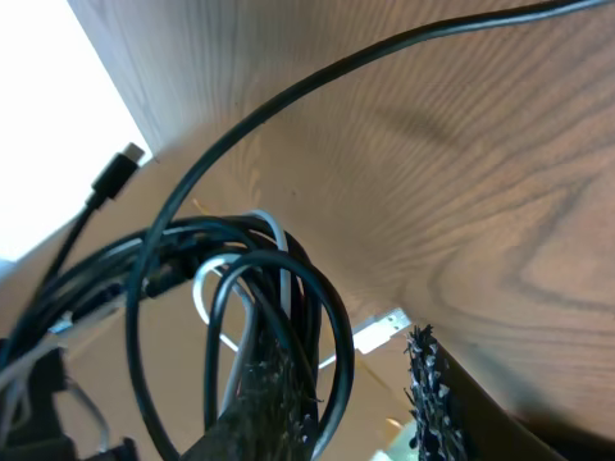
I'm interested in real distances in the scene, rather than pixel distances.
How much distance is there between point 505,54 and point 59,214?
0.928m

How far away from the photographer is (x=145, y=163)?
0.957m

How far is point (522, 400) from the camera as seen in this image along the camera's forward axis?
0.365m

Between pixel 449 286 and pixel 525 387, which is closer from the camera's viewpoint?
pixel 449 286

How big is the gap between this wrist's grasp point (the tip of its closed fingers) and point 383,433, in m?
0.887

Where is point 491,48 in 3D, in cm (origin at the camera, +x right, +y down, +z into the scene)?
(6.6, -6.5, 14.2)

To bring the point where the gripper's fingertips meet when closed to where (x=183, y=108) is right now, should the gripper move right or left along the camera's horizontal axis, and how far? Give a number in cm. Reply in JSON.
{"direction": "left", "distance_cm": 14.8}

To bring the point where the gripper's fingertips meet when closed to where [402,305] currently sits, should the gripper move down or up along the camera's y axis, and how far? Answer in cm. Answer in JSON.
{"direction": "down", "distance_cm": 4.2}

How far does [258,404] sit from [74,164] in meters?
0.840

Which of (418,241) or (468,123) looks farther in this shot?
(418,241)

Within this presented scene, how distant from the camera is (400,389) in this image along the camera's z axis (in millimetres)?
791

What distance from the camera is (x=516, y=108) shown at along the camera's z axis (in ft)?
0.498

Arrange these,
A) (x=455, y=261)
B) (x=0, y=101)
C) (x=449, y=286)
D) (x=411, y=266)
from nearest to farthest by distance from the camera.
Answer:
(x=455, y=261) → (x=449, y=286) → (x=411, y=266) → (x=0, y=101)

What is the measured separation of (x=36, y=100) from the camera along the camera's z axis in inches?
24.58

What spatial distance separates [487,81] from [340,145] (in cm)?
13.2

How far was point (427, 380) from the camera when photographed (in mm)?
76

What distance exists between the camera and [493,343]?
0.321 m

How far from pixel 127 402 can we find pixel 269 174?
636mm

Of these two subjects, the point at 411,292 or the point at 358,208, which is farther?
the point at 411,292

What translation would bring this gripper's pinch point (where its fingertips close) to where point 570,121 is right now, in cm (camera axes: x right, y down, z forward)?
(8.6, -7.3, 4.4)

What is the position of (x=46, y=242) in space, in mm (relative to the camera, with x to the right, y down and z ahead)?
(-532, 25, 892)

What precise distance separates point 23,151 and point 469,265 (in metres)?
0.704

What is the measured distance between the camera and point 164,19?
13.62 inches

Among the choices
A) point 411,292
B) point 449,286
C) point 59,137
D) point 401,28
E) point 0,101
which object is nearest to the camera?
point 401,28

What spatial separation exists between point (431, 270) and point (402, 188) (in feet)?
0.283

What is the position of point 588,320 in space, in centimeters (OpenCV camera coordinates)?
(15.1, 4.9, 21.0)

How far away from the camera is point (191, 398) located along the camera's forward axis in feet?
2.751
